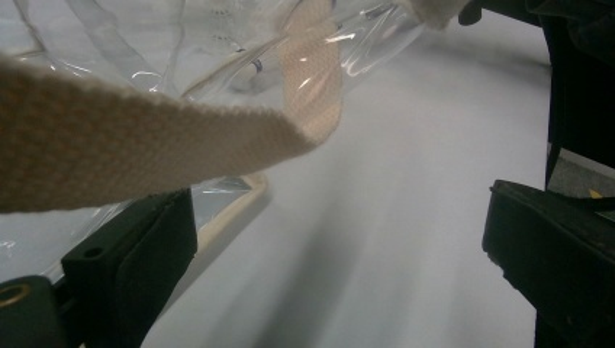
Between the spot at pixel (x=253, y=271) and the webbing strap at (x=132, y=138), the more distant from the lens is the spot at pixel (x=253, y=271).
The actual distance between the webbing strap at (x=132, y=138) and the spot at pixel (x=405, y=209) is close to 174mm.
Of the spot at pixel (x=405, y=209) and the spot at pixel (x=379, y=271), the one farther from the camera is the spot at pixel (x=405, y=209).
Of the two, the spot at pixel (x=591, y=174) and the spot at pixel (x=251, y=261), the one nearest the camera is the spot at pixel (x=251, y=261).
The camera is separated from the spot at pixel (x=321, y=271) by 153mm.
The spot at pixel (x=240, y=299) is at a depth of 137mm.
